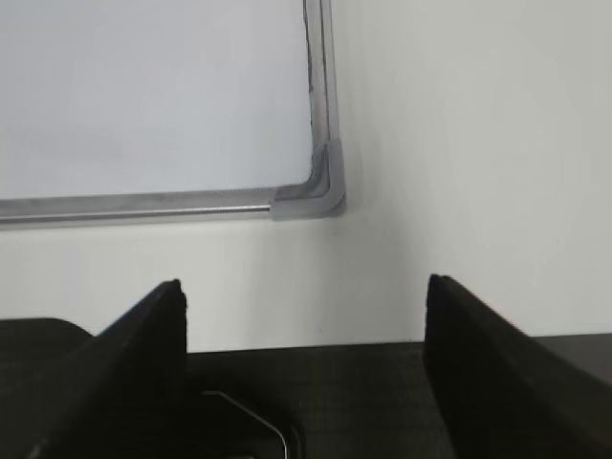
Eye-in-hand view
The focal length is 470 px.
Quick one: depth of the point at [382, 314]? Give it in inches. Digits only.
11.4

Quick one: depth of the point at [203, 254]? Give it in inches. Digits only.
11.7

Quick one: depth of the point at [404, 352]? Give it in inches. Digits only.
11.5

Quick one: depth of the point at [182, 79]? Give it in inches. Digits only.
12.6

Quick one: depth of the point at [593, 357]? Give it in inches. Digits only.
11.1

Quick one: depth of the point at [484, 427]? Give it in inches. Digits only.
3.5

